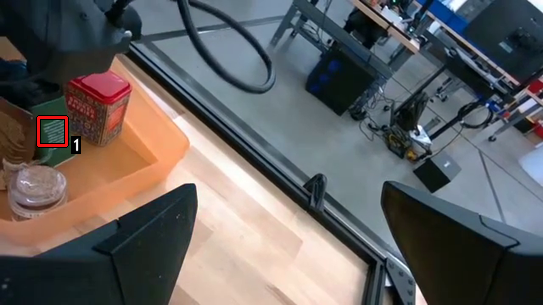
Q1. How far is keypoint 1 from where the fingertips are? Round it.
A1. 26 cm

